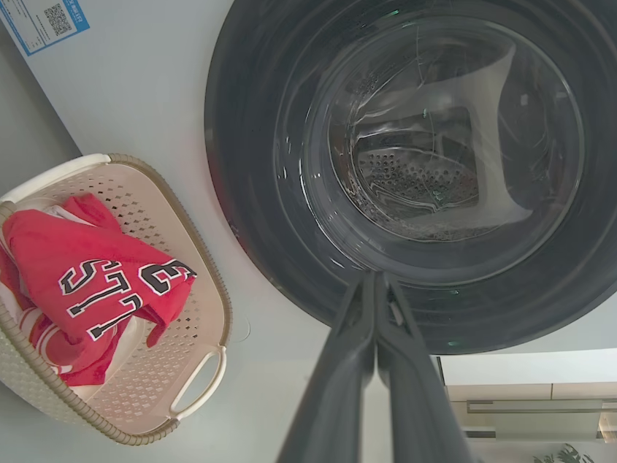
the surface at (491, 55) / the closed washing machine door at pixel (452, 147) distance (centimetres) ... 10
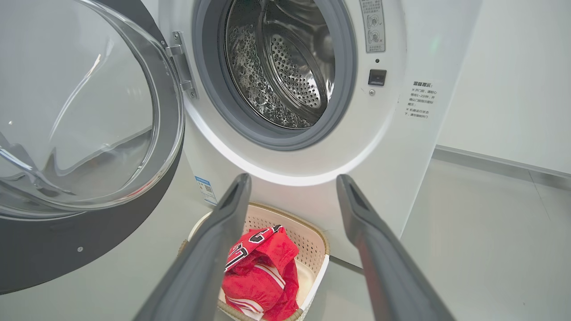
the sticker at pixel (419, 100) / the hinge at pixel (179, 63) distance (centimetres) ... 43
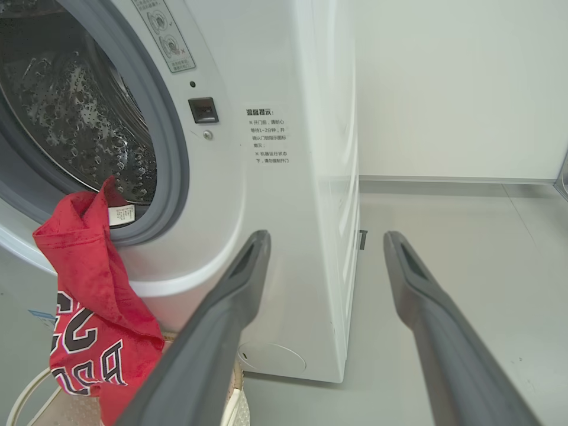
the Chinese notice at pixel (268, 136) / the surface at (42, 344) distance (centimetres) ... 76
